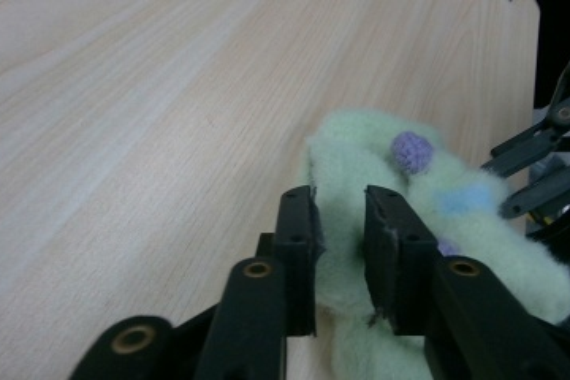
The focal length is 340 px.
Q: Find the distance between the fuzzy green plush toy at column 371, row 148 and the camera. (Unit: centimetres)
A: 12.9cm
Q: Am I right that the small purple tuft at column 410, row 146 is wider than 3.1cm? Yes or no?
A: No
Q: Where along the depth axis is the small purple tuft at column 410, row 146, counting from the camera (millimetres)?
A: 116mm
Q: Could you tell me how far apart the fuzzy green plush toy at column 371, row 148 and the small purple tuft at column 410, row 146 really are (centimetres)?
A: 1.7cm
